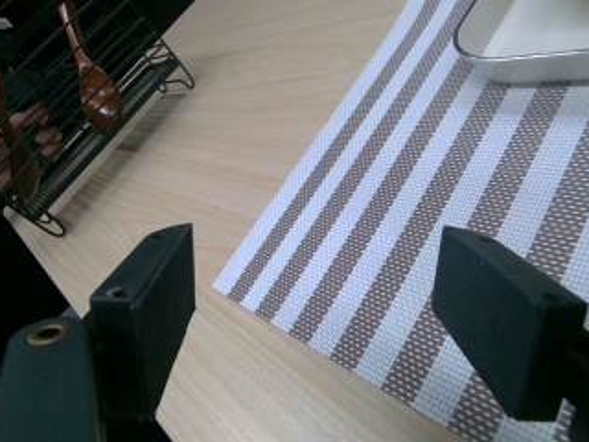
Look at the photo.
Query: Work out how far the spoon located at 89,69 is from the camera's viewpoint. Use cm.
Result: I'd say 35.8 centimetres.
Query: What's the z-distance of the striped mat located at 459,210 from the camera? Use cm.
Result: Estimated at 15.8 centimetres.
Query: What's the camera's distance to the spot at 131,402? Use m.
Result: Roughly 0.070 metres.
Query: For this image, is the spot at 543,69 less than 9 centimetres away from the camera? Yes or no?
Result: no
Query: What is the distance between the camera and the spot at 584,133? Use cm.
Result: The camera is 15.0 centimetres from the spot at 584,133.
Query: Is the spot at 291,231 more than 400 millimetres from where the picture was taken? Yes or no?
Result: no
